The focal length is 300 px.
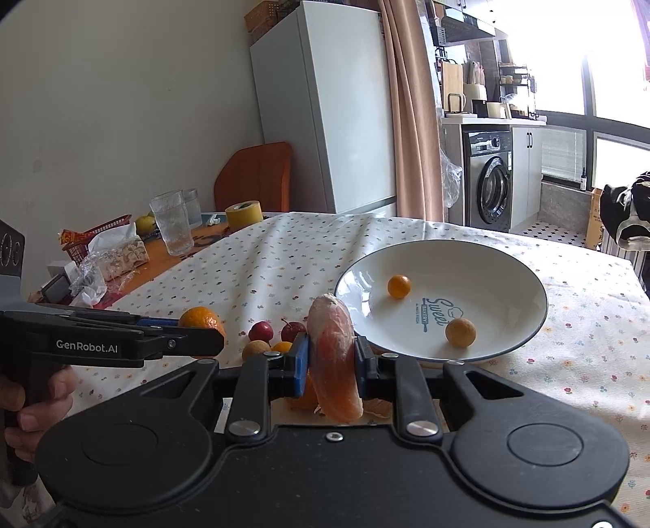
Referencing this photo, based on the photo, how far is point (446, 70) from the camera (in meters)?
1.320

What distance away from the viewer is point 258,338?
282 millimetres

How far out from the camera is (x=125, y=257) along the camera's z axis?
0.522m

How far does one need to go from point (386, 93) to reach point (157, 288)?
44.04 inches

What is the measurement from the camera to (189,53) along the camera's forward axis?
1037 millimetres

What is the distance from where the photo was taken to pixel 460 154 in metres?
1.434

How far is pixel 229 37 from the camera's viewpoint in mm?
1103

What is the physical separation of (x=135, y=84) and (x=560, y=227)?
3.126m

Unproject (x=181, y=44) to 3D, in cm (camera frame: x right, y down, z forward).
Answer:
(-71.5, -105.1, 99.2)

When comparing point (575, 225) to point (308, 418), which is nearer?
point (308, 418)

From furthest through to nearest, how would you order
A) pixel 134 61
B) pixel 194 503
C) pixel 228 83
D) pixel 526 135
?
pixel 526 135
pixel 228 83
pixel 134 61
pixel 194 503

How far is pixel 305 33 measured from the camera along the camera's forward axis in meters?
0.840

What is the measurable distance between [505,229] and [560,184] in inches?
34.91

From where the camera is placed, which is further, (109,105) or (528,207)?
(528,207)

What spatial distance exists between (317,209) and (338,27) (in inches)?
29.42

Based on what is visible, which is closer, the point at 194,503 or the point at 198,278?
the point at 194,503

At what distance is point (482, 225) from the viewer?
1.710 m

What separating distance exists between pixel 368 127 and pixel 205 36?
940mm

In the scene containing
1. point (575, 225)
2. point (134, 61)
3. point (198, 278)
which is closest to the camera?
point (198, 278)

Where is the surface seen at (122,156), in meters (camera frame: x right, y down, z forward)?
(-0.935, -0.492, 1.031)

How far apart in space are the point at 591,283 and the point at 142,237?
3.288ft

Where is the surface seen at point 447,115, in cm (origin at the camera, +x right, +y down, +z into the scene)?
(61.2, -81.9, 140.4)

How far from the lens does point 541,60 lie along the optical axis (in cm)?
169.2
